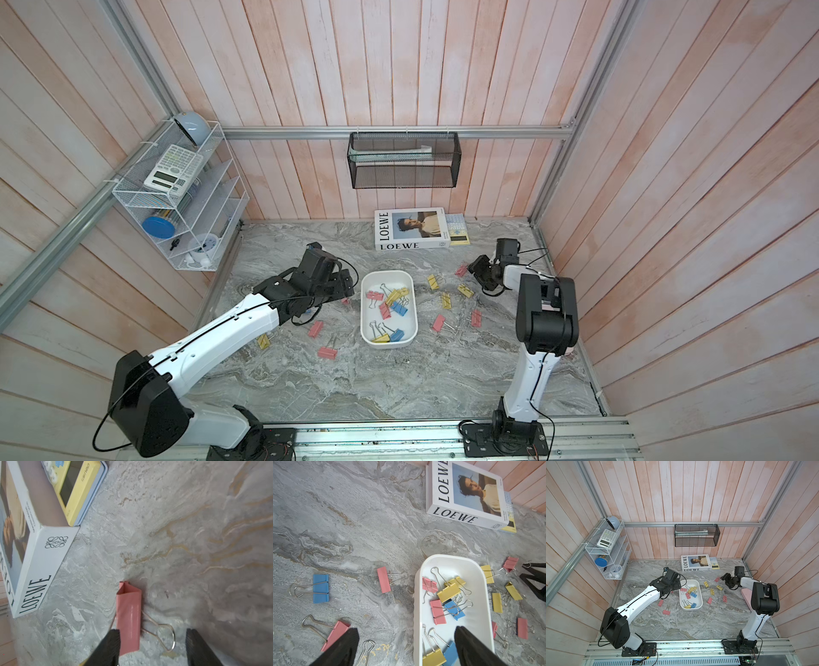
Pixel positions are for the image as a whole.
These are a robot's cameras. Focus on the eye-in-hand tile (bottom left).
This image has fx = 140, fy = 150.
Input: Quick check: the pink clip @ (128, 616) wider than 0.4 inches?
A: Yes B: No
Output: A
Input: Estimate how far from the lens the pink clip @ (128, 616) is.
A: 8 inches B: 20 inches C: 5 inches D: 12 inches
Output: C
